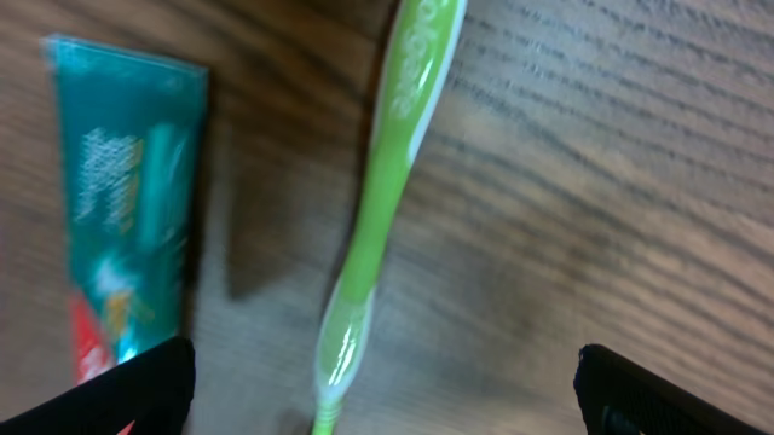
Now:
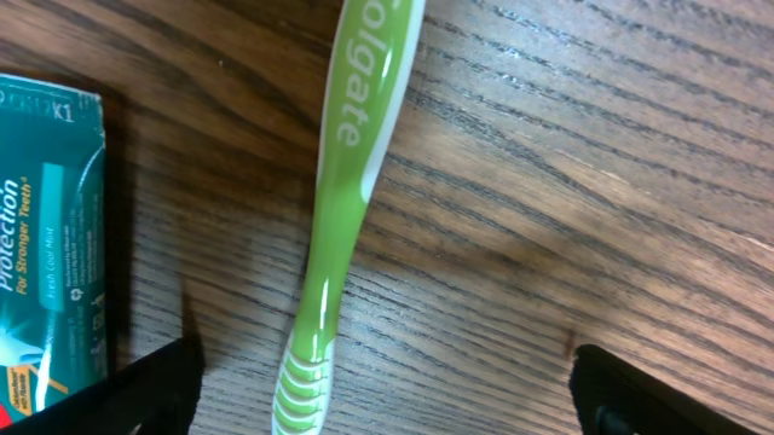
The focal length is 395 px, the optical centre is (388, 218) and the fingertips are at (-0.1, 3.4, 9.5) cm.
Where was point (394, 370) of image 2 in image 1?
[419, 328]
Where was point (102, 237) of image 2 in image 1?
[191, 189]
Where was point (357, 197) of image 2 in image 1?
[401, 167]
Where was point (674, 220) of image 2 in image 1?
[672, 197]
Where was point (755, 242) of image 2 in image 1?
[744, 220]
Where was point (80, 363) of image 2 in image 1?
[164, 293]
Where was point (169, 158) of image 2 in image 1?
[244, 127]
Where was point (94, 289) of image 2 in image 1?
[181, 231]
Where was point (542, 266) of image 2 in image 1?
[555, 234]
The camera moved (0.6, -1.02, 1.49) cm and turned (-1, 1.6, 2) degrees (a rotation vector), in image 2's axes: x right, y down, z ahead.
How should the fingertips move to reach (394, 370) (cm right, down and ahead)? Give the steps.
Same point in image 1: (419, 328)
Lens distortion: small
Without the rotation = (419, 328) rotated by (1, -1.6, -2) degrees = (411, 319)
Shift in y = 319 - 370 = -51 px
Pixels from centre = 319 - 218 = 101 px
Depth = (focal length * move down - pixels from centre * move ahead) / shift = (395 * (-1.02) - 101 * 1.49) / (-51) = (-402.9 - 150.49) / (-51) = -553.39 / (-51) = 10.9 cm
Right of the camera = (x - centre x) * depth / focal length = (394 - 388) * 10.9 / 395 = 0.2 cm
Down from the camera = (y - centre y) * depth / focal length = (370 - 218) * 10.9 / 395 = 4.2 cm
Offset = (right, down, depth) - fingertips = (0.2, 4.2, 10.9) - (-0.1, 3.4, 9.5) = (0.3, 0.8, 1.4) cm
Would closing now pinch that exact spot? maybe
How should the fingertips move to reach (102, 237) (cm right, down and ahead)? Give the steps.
Same point in image 1: (191, 189)
Lens distortion: small
Without the rotation = (191, 189) rotated by (1, -1.6, -2) degrees = (176, 189)
Shift in x = 176 - 102 = 74 px
Pixels from centre = 176 - 388 = -212 px
Depth = (focal length * move right - pixels from centre * move ahead) / shift = (395 * 0.6 - (-212) * 1.49) / 74 = (237 - (-315.88)) / 74 = 552.88 / 74 = 7.5 cm
Right of the camera = (x - centre x) * depth / focal length = (102 - 388) * 7.5 / 395 = -5.4 cm
Down from the camera = (y - centre y) * depth / focal length = (237 - 218) * 7.5 / 395 = 0.4 cm
Offset = (right, down, depth) - fingertips = (-5.4, 0.4, 7.5) - (-0.1, 3.4, 9.5) = (-5.3, -3.0, -2.0) cm
Would closing now pinch that exact spot? no
